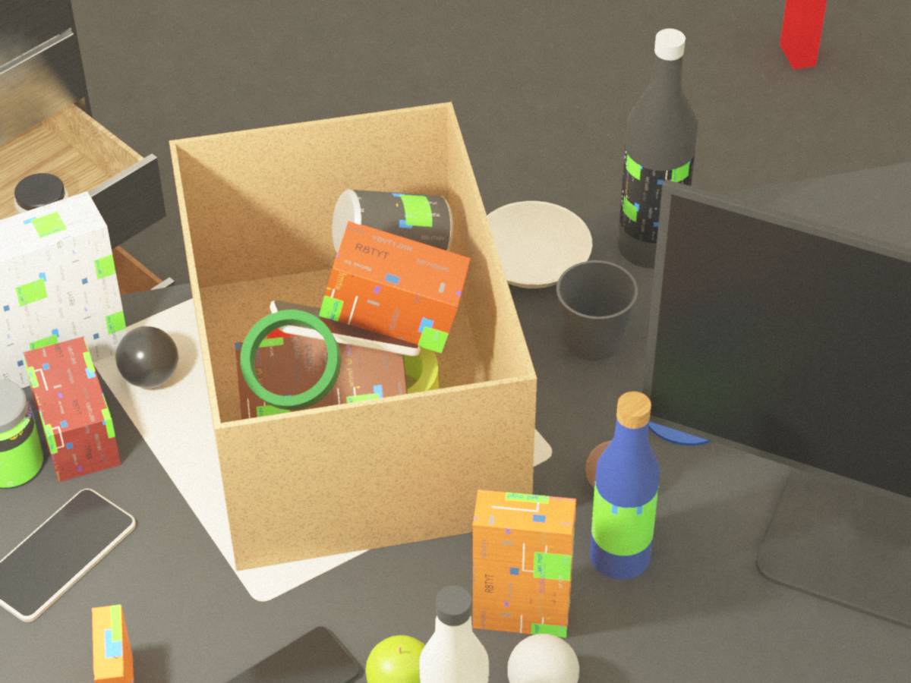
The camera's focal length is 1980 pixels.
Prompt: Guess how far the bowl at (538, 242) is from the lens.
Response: Maybe 227 centimetres.

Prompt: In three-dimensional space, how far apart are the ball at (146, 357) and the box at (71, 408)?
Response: The distance is about 11 centimetres.

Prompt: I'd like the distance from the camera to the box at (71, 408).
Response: 201 centimetres, roughly.

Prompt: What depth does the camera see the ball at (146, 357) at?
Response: Roughly 208 centimetres.

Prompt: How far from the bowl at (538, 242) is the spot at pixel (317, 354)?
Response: ~36 centimetres

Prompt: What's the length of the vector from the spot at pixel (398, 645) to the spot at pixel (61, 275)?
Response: Around 54 centimetres.

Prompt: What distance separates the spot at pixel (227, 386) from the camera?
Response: About 212 centimetres.

